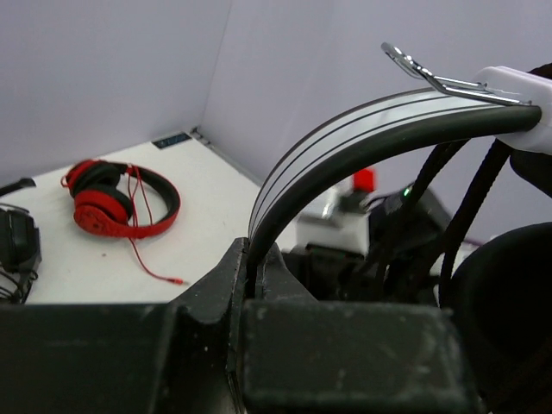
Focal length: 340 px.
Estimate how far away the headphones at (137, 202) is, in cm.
55.9
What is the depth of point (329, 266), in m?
0.27
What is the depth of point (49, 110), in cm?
56.2
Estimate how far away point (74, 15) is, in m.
0.50
